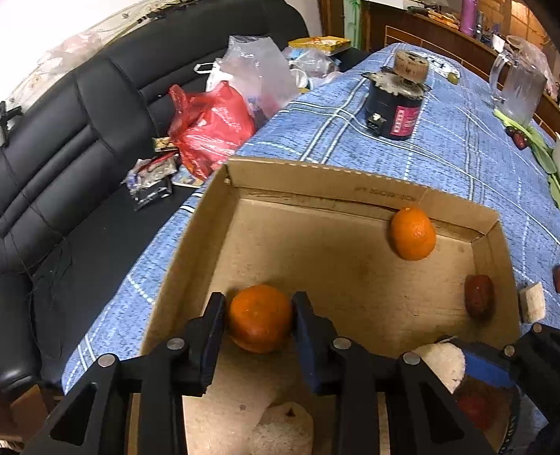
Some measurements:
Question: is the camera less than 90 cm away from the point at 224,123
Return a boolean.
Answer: true

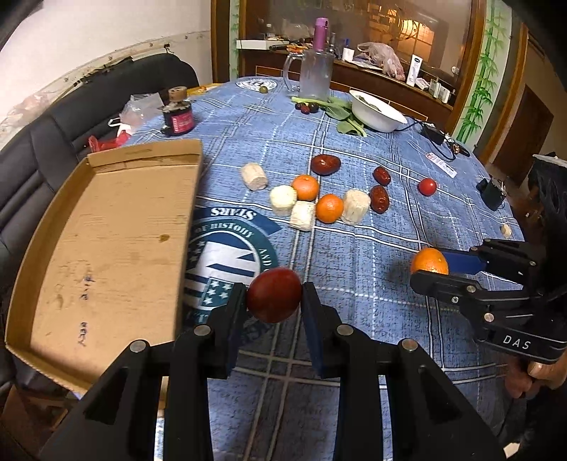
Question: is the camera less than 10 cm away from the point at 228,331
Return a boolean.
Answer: true

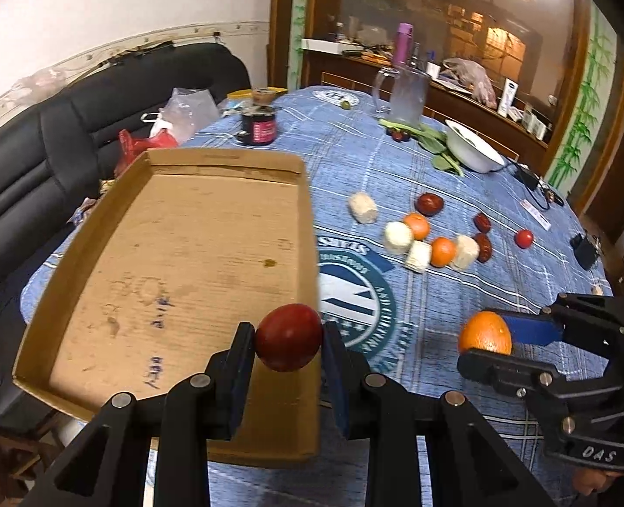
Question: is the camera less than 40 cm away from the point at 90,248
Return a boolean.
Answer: true

